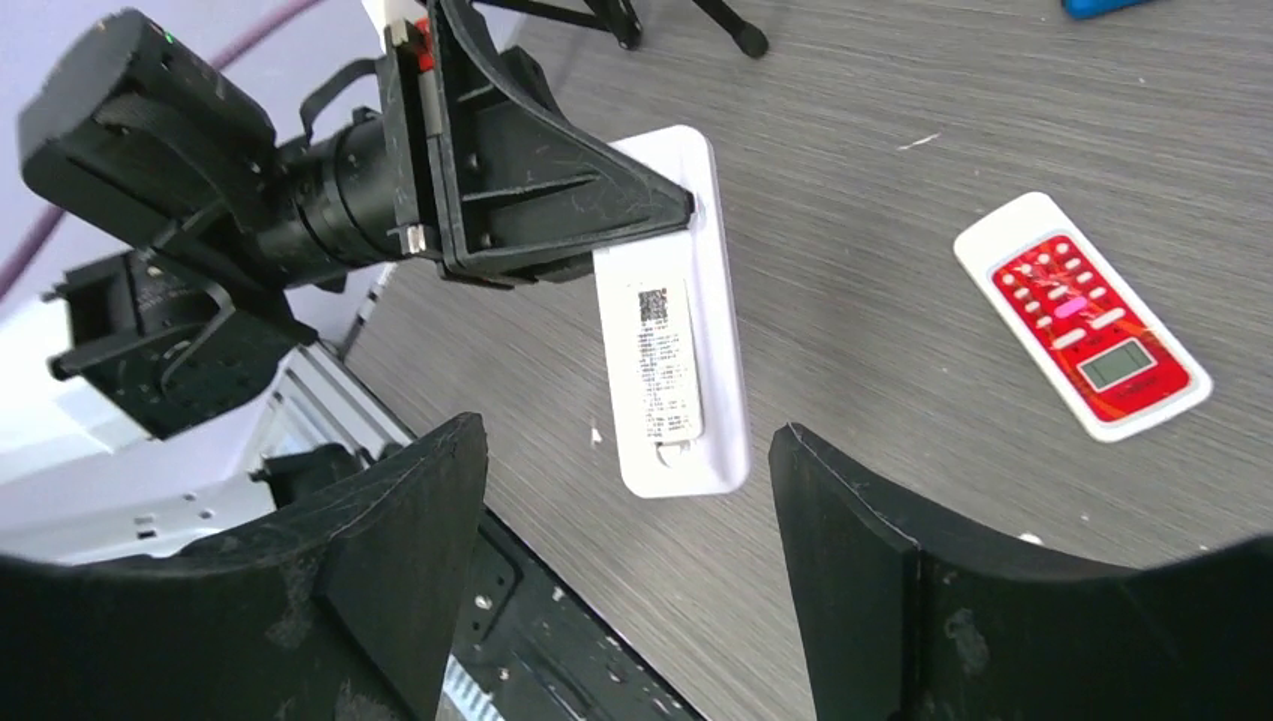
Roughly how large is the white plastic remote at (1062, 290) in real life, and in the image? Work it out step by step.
Real size ≈ 13.3 cm
Opposite edges: (1001, 208), (1161, 422)
Apparent size = √((1161 - 1001)² + (422 - 208)²) = 267 px
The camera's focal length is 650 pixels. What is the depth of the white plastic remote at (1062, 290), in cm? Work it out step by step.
Depth = focal length × real size / apparent size = 650 × 13.3 / 267 = 32.4 cm
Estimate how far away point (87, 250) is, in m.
0.537
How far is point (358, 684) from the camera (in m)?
0.083
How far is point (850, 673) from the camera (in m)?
0.095
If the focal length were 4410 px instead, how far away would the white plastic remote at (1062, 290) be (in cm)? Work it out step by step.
Depth = focal length × real size / apparent size = 4410 × 13.3 / 267 = 219.7 cm
